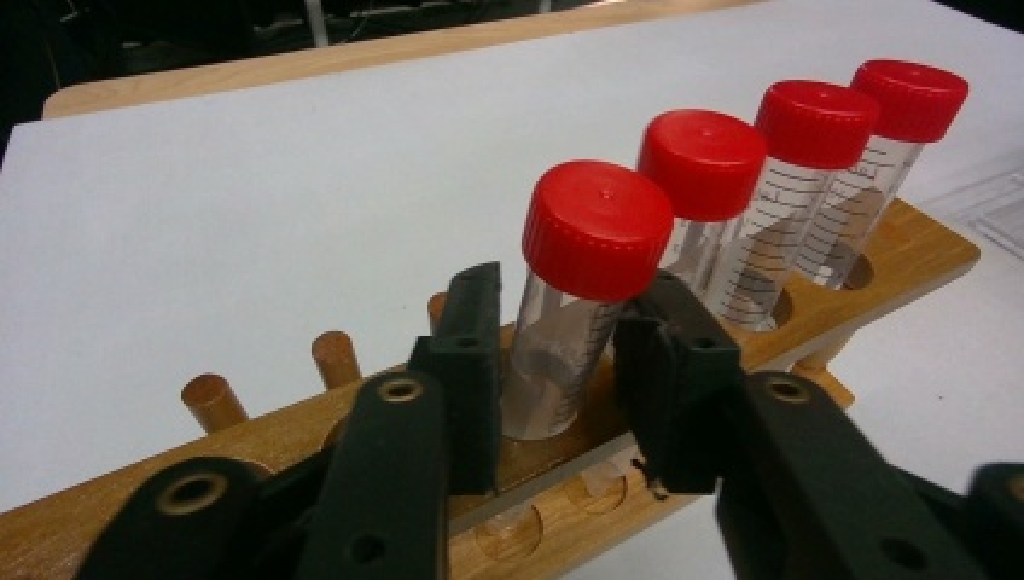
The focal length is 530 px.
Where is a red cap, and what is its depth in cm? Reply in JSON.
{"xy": [600, 218], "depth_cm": 6.2}
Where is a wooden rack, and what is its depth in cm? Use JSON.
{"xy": [918, 254], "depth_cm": 14.0}
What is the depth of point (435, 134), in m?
0.332
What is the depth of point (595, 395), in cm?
9.3
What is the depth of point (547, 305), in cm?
6.9
